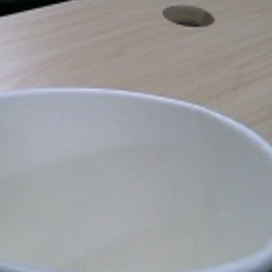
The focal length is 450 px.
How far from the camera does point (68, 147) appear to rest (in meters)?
0.11

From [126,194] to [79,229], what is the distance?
0.60 inches

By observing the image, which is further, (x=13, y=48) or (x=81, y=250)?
(x=13, y=48)

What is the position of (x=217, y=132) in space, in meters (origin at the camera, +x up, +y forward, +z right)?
(0.001, 0.097, 0.016)

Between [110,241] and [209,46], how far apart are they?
1.077 ft

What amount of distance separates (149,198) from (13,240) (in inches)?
1.32

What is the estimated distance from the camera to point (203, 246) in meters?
0.10

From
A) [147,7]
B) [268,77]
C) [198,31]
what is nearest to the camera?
[268,77]

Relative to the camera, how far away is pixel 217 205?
0.313 ft

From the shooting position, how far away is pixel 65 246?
11.1cm

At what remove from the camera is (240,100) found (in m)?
0.35

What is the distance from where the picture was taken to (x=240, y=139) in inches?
3.67

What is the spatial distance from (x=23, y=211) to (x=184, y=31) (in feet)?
1.16

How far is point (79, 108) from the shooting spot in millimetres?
103

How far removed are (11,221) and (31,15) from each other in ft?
1.16

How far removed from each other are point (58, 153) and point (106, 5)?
0.38m

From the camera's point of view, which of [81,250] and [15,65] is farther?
[15,65]

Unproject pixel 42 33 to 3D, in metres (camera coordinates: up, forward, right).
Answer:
(0.091, 0.393, -0.083)

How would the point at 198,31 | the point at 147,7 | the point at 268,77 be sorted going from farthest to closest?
1. the point at 147,7
2. the point at 198,31
3. the point at 268,77

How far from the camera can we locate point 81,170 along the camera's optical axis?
4.24 inches

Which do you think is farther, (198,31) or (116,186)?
(198,31)

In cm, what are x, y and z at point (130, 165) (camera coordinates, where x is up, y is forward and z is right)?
(-0.7, 10.6, -0.2)

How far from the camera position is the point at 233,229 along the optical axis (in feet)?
0.30
